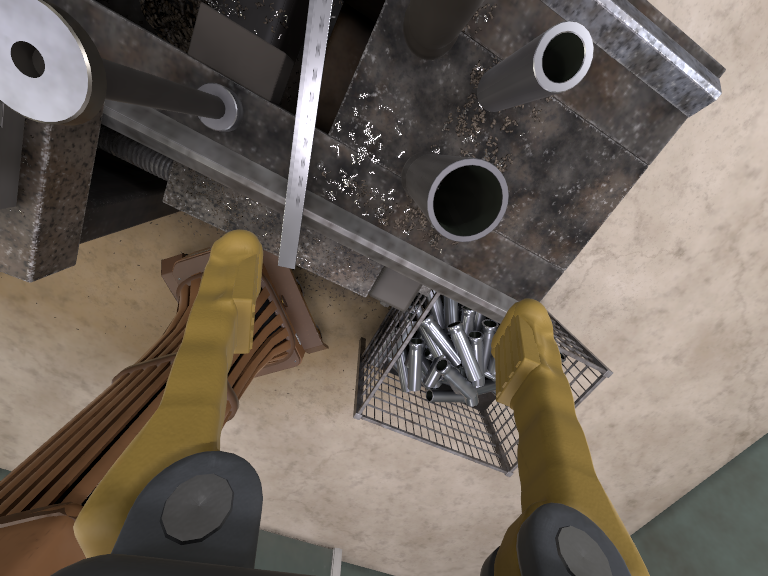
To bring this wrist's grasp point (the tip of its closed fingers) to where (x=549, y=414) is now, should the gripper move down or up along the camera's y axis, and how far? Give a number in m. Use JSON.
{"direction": "down", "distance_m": 0.032}

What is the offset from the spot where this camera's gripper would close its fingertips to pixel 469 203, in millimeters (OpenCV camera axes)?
(66, -69, 119)

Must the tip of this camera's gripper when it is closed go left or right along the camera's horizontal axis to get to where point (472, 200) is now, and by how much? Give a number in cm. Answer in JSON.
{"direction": "right", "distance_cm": 6.8}

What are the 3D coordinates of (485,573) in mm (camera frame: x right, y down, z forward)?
(21, 60, 67)

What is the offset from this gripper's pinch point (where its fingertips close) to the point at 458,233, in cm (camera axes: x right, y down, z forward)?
(4.7, -3.8, 7.4)

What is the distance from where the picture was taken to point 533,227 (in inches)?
15.43

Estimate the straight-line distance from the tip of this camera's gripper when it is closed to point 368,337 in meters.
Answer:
1.354

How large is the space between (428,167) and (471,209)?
0.046 meters

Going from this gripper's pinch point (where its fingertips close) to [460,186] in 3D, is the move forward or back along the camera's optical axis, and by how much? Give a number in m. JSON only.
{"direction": "forward", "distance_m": 0.155}

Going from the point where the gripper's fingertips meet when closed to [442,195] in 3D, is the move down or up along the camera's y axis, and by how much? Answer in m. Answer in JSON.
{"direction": "up", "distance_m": 0.099}

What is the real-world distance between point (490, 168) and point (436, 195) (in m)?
0.169

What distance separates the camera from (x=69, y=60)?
0.146 metres

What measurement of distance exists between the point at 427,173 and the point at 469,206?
0.052 m

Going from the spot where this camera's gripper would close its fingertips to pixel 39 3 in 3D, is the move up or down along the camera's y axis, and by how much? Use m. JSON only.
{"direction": "up", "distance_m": 0.124}

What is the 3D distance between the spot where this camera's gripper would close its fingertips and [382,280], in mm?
347

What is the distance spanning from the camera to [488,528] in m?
2.062

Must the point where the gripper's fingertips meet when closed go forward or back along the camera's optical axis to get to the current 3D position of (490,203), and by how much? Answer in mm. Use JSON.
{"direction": "forward", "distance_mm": 79}

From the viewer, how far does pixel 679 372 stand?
1.598 m

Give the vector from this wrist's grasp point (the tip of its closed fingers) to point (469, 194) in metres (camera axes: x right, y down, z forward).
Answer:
(0.068, -0.079, 0.126)

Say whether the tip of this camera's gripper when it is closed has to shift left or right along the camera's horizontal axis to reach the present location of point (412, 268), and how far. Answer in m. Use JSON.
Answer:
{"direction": "right", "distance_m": 0.033}
